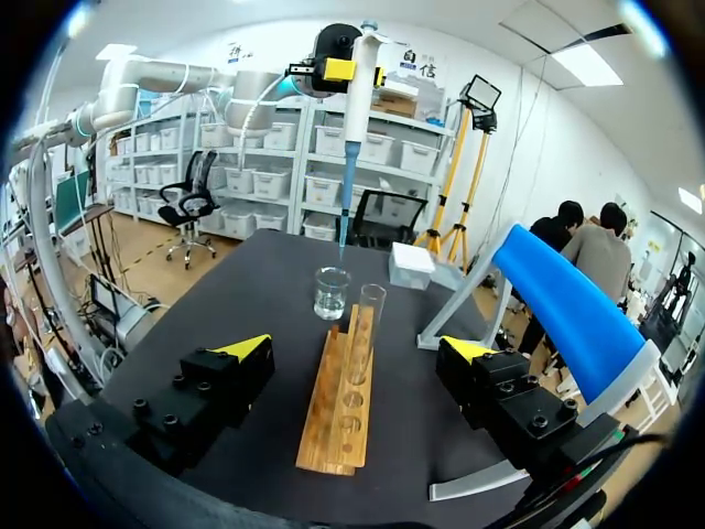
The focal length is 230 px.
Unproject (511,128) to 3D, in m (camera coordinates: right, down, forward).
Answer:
(1.659, -1.397, 1.798)

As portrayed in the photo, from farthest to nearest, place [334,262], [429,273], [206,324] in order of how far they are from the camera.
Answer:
[334,262], [429,273], [206,324]

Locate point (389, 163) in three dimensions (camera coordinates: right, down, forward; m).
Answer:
(0.293, -0.866, 1.992)

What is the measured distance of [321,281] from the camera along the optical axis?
424mm

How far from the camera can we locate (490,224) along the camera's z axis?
2286 mm

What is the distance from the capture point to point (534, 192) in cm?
206.9

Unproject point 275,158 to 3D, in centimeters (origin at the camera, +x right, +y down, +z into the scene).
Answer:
(-80.6, -99.5, 205.8)

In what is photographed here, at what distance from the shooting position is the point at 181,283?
1.442m

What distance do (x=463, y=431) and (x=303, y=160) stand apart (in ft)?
6.274

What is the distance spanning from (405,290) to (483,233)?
2.212 meters

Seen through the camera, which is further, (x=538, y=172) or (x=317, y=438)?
(x=538, y=172)

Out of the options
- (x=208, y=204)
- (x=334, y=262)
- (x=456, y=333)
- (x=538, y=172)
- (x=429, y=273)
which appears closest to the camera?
(x=456, y=333)

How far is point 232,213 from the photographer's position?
1968 mm

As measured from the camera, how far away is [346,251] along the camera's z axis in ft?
2.349

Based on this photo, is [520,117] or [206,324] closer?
[206,324]

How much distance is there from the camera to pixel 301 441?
0.207 m

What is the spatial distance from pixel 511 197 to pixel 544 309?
8.525ft

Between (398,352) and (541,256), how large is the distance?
0.284 m

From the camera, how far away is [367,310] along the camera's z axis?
0.184 meters

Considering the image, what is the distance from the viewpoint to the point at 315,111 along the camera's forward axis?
62.08 inches

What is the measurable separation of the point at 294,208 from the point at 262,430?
6.126 feet

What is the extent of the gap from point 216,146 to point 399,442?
2353 millimetres
